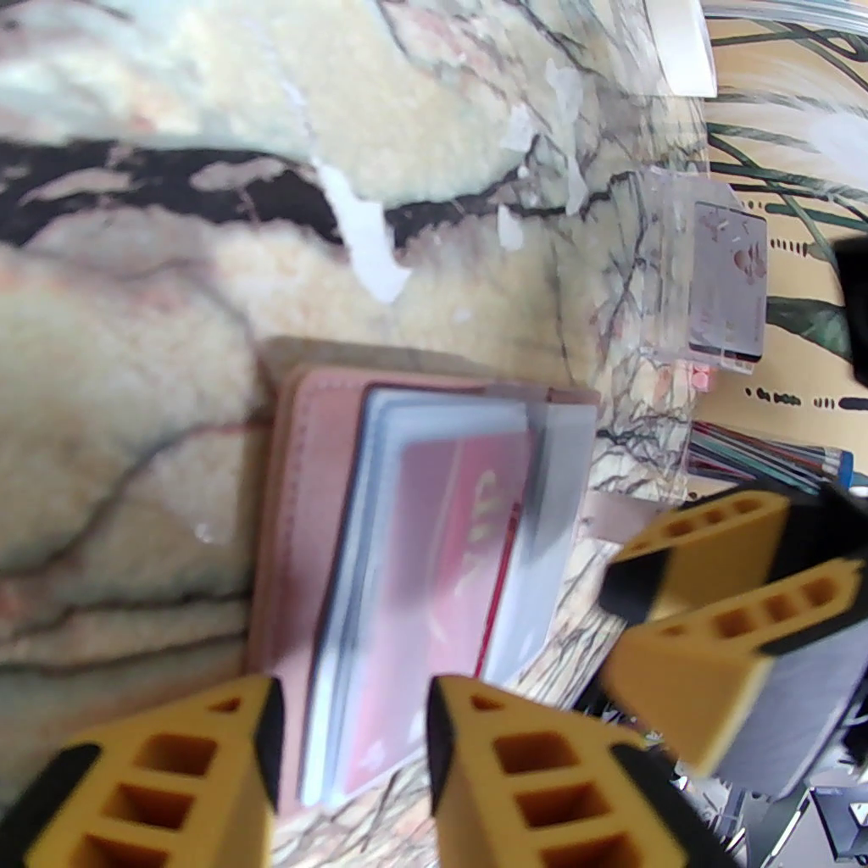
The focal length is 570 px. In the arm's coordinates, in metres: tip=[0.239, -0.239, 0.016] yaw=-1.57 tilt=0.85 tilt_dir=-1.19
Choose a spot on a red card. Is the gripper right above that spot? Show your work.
Red card: pixel (458, 489)
Spot straight below the gripper: (311, 670)
Offset right in the picture ≈ 0.038 m
Offset up in the picture ≈ 0.026 m
Picture right, in the arm's axes = (cos(yaw), sin(yaw)) = (cos(-1.57), sin(-1.57)) = (0.001, -1.000)
Picture up, in the arm's axes = (-sin(yaw), cos(yaw)) = (1.000, 0.001)
Move = offset right * picture right + offset up * picture up = 0.038 * (0.001, -1.000) + 0.026 * (1.000, 0.001) = (0.026, -0.038) m
Goal = tip + move = (0.239, -0.239) + (0.026, -0.038) = (0.265, -0.277) m
Distance to move = sqrt(0.026^2 + (-0.038)^2) = 0.046 m
Lined up (within 0.02 m)? 0.046 >= 0.02, so no
